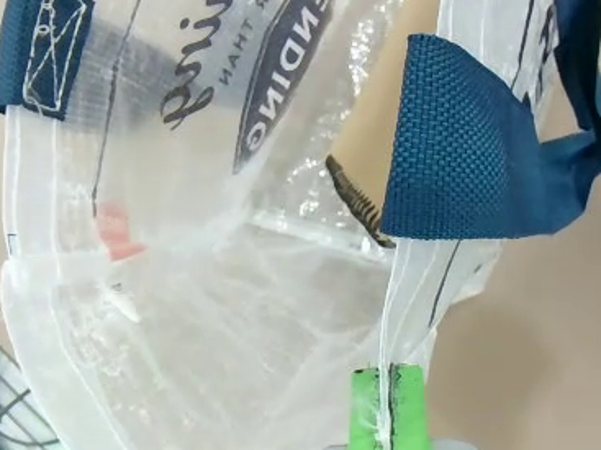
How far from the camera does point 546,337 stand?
1.203 ft

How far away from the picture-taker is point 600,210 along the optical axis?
36.7 centimetres

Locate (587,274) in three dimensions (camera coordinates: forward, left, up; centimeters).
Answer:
(36.5, -19.2, -3.1)

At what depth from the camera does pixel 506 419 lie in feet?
1.20

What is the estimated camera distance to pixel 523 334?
371 millimetres

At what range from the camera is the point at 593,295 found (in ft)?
1.19

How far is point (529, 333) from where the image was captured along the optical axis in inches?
14.56

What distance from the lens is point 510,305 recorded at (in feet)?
1.23

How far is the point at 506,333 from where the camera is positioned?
373mm

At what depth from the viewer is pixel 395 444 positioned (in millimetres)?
114

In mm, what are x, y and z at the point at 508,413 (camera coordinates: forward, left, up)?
(367, -138, -126)

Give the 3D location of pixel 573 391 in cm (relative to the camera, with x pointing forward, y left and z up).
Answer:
(35.8, -18.3, -11.2)
